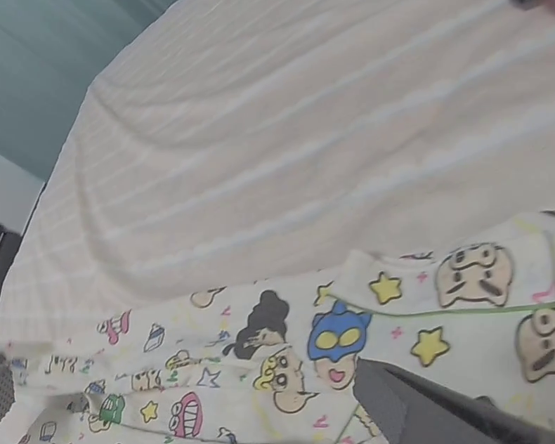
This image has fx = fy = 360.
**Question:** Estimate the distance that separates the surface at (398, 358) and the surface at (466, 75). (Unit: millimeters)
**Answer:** 250 millimeters.

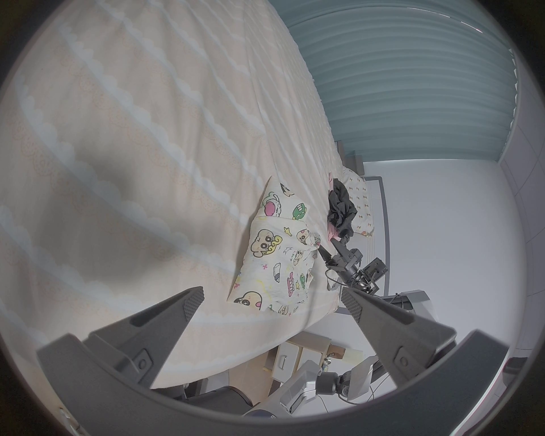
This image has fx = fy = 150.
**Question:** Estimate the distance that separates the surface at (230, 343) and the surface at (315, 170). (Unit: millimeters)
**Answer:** 618 millimeters.

